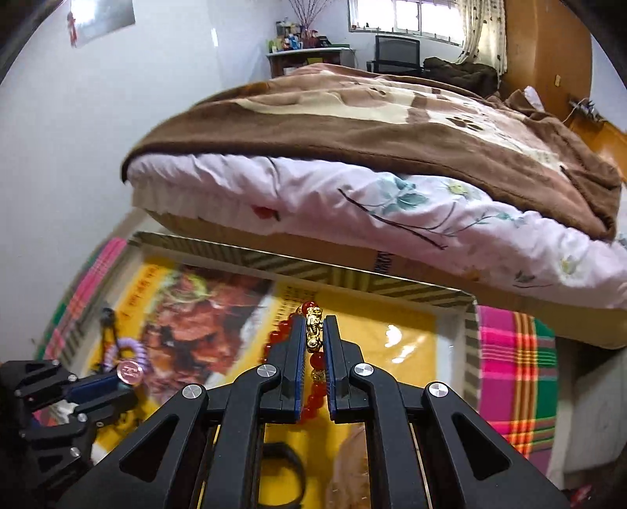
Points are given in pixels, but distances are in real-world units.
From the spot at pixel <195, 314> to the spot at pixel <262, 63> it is 242.6 cm.
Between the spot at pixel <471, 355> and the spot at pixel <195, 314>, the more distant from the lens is the spot at pixel <195, 314>.
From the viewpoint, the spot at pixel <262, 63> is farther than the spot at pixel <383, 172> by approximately 124.5 cm.
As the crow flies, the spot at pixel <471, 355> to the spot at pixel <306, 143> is 46.2 cm.
